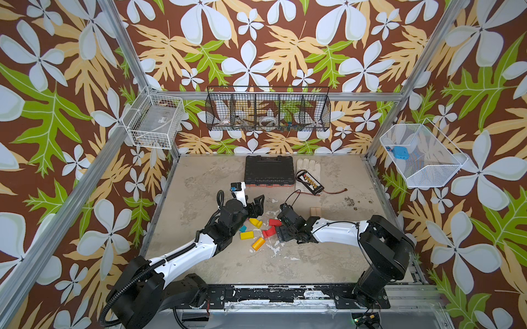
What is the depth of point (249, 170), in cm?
110.3
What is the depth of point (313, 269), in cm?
82.8
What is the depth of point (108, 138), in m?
0.71
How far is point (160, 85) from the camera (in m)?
0.93
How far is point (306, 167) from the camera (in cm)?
115.3
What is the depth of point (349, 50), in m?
0.81
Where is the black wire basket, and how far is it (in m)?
(238, 108), 0.992 m
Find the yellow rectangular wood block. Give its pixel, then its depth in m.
(249, 235), 0.908 m
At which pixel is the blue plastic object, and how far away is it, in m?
(400, 152), 0.875 m
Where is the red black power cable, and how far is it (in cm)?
(345, 189), 107.1 cm
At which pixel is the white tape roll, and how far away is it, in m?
(264, 120), 1.003 m
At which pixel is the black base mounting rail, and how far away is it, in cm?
(217, 296), 75.5 cm
